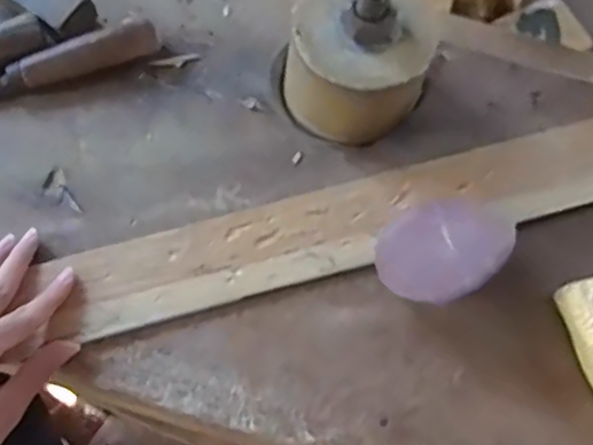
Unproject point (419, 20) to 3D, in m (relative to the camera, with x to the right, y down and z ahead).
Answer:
(0.084, -0.141, 0.515)

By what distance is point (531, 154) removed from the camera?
549 mm

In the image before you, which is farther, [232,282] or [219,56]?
[219,56]

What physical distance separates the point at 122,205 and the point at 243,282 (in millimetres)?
111

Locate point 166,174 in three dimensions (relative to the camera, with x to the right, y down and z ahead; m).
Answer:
(-0.100, -0.036, 0.532)

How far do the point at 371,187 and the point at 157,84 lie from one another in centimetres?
18.7

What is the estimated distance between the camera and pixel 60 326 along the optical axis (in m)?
0.470

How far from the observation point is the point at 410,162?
1.792 ft

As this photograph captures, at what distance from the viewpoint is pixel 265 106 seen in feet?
1.832

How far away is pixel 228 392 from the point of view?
47.1 cm

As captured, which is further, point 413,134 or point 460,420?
point 413,134

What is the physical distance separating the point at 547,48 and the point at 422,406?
1.090ft

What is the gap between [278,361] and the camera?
48.3 centimetres

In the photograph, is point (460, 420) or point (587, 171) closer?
point (460, 420)

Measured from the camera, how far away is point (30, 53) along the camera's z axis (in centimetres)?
53.9

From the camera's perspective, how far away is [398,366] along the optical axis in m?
0.486

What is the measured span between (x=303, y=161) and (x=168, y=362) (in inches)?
7.19

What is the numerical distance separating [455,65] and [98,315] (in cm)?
33.8

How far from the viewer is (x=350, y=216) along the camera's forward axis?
0.520 metres

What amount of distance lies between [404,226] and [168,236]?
0.168m

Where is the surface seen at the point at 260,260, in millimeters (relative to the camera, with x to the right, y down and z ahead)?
(-26, 28, 502)
